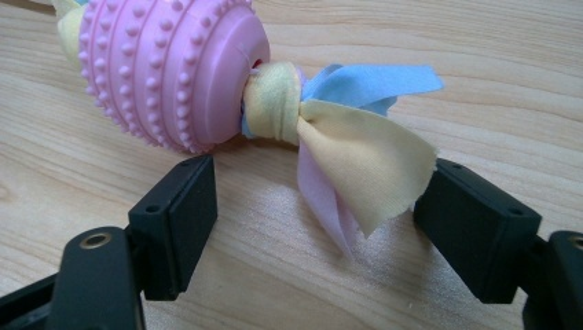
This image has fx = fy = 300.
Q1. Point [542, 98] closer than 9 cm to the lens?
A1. No

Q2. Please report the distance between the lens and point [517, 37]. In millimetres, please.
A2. 147 mm

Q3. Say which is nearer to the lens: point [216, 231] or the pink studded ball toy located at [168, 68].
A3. The pink studded ball toy located at [168, 68]

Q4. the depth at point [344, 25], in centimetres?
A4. 15 cm

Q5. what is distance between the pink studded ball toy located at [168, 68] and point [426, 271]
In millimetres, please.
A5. 96 mm

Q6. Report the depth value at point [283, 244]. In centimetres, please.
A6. 10 cm

